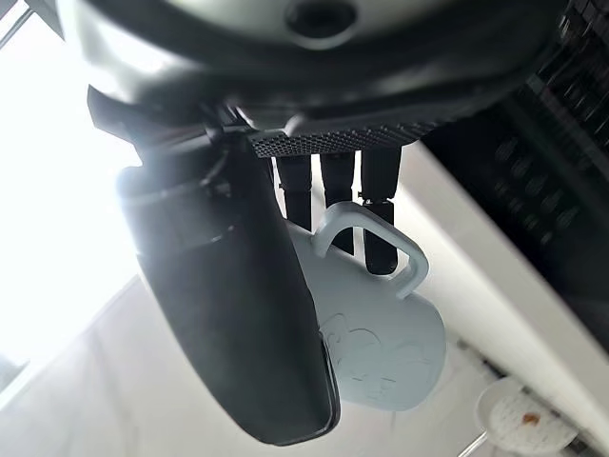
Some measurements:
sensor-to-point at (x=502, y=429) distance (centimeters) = 51.4
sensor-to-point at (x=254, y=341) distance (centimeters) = 7.6
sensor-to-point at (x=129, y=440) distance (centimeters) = 51.8
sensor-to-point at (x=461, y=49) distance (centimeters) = 5.0
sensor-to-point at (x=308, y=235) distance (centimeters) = 11.3
